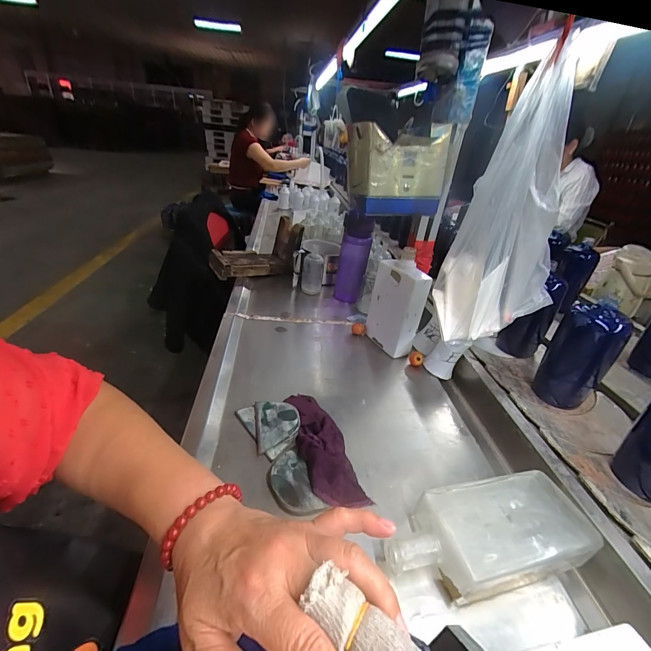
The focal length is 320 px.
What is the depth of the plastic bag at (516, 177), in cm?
41.6
